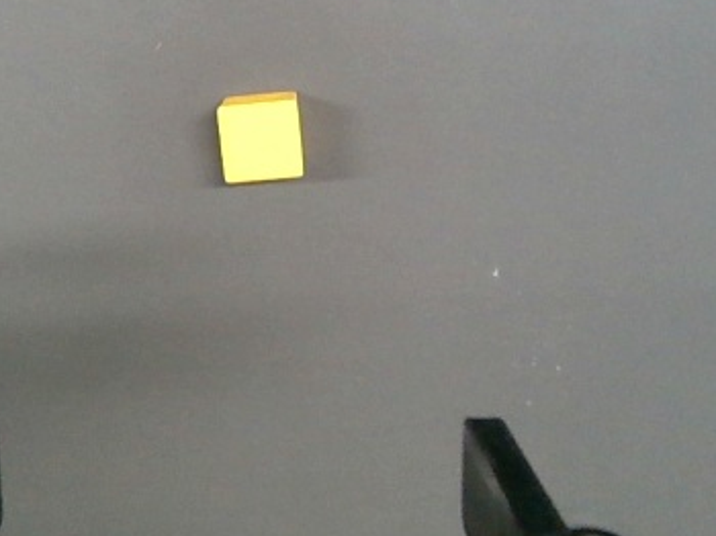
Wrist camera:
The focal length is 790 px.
Is the yellow block at pixel (258, 127)'s width under 2 cm? (yes/no)
=> No
Find the depth of the yellow block at pixel (258, 127).
=> 50.0 cm
